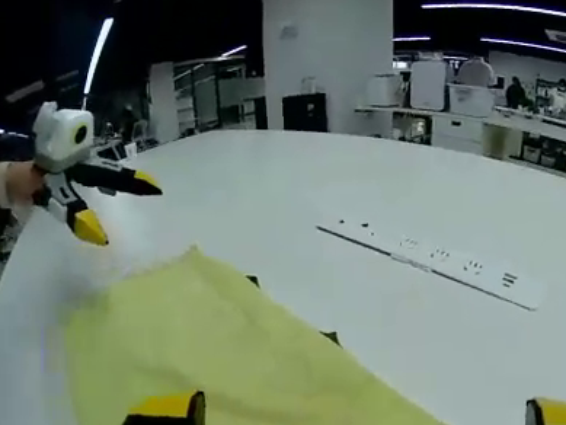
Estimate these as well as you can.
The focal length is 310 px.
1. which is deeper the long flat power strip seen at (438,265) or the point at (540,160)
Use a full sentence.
Between the long flat power strip seen at (438,265) and the point at (540,160), the more distant from the lens is the point at (540,160).
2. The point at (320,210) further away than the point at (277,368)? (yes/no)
Yes.
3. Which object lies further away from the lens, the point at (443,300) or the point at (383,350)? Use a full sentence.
Of the point at (443,300) and the point at (383,350), the one with the larger depth is the point at (443,300).
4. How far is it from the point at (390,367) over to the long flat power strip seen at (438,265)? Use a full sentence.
The point at (390,367) and the long flat power strip seen at (438,265) sit about 15.1 centimeters from each other.
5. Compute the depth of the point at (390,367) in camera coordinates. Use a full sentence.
The z-distance from the camera to the point at (390,367) is 19.1 centimeters.
